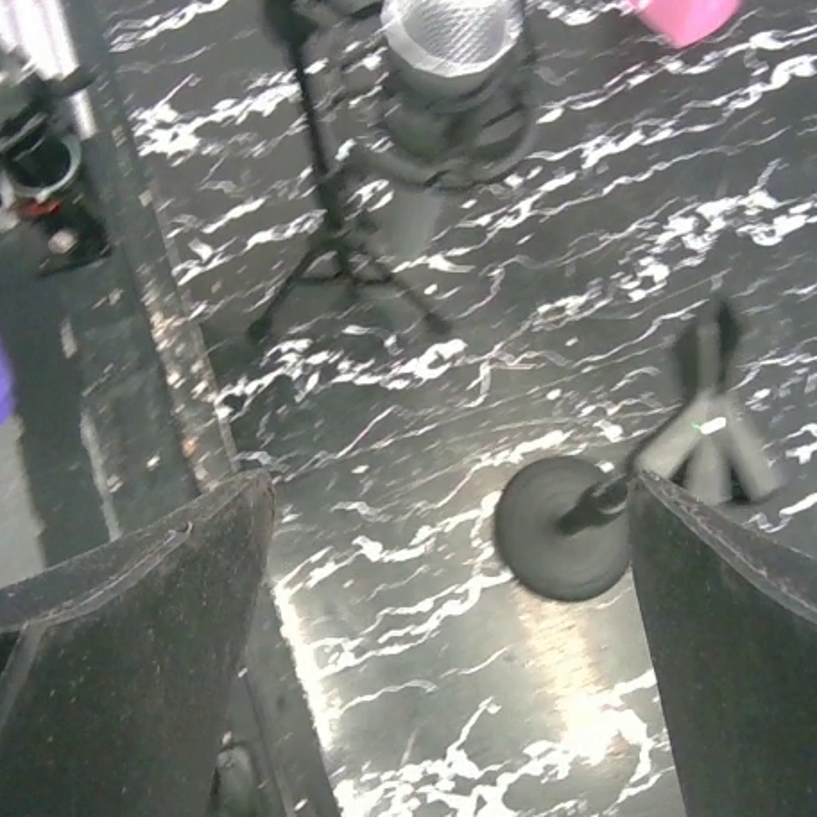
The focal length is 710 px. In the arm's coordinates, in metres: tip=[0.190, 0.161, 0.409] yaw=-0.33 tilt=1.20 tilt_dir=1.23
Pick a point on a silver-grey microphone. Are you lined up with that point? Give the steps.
Silver-grey microphone: pixel (450, 11)
Going straight down, the gripper lands at: (433, 597)
Gap right in the picture ~ 0.000 m
Gap up in the picture ~ 0.180 m
Picture right, in the arm's axes = (cos(yaw), sin(yaw)) = (cos(-0.33), sin(-0.33)) = (0.946, -0.324)
Picture up, in the arm's axes = (-sin(yaw), cos(yaw)) = (0.324, 0.946)
Move = gap right * picture right + gap up * picture up = 0.000 * (0.946, -0.324) + 0.180 * (0.324, 0.946) = (0.058, 0.170) m
New position = tip + move = (0.190, 0.161) + (0.058, 0.170) = (0.248, 0.331) m
Distance to move = sqrt(0.058**2 + 0.170**2) = 0.180 m
Lined up (within 0.02 m)? 0.180 >= 0.02, so no
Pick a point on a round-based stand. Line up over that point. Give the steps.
Round-based stand: pixel (567, 567)
Going straight down, the gripper lands at: (433, 597)
Gap right in the picture ~ 0.100 m
Gap up in the picture ~ 0.023 m
Picture right, in the arm's axes = (cos(yaw), sin(yaw)) = (cos(-0.33), sin(-0.33)) = (0.946, -0.324)
Picture up, in the arm's axes = (-sin(yaw), cos(yaw)) = (0.324, 0.946)
Move = gap right * picture right + gap up * picture up = 0.100 * (0.946, -0.324) + 0.023 * (0.324, 0.946) = (0.102, -0.011) m
New position = tip + move = (0.190, 0.161) + (0.102, -0.011) = (0.292, 0.150) m
Distance to move = sqrt(0.102**2 + (-0.011)**2) = 0.103 m
Lined up before moving (within 0.02 m)? 0.103 >= 0.02, so no
